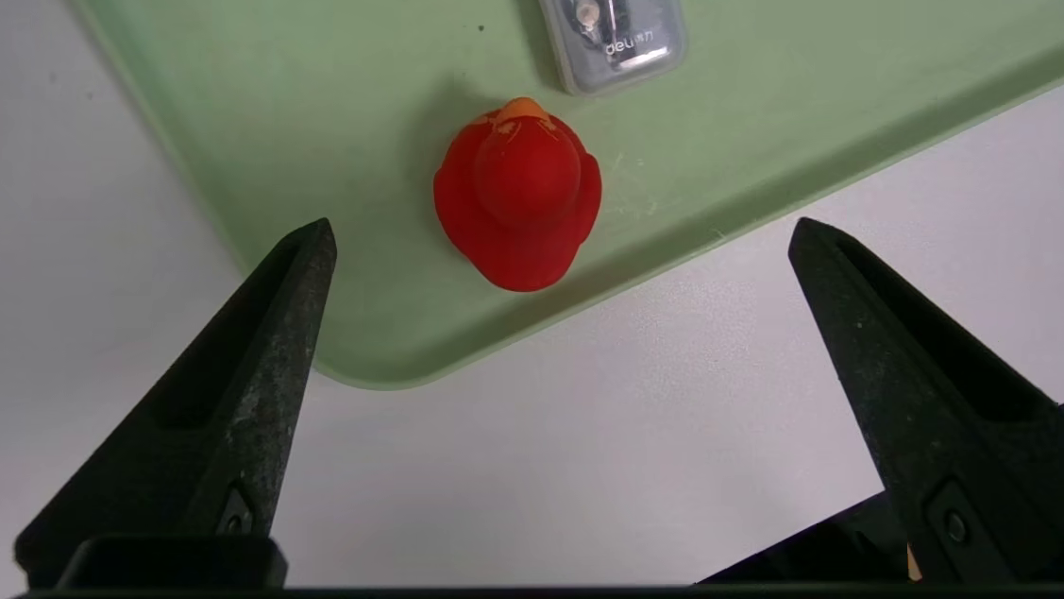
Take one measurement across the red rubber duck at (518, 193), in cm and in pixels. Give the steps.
True size ≈ 4.6 cm
Edges: (458, 133), (577, 252)
Size in pixels = √((577 - 458)² + (252 - 133)²) = 168 px
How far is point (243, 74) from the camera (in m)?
0.166
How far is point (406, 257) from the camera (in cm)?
18.8
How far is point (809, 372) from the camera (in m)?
0.227
